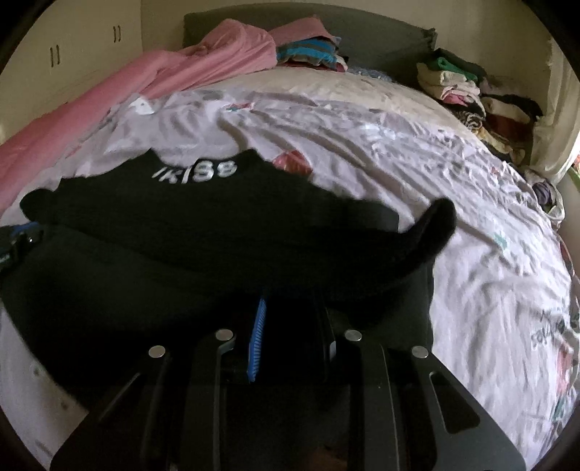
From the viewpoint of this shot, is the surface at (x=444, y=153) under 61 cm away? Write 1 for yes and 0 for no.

1

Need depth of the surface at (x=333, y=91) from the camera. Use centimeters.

61.7

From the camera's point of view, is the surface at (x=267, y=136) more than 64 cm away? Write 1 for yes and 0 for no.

0

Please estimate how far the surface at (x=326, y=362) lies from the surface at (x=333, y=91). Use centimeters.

77.5

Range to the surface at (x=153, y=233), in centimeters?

14.8

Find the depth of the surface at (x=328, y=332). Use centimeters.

8.1

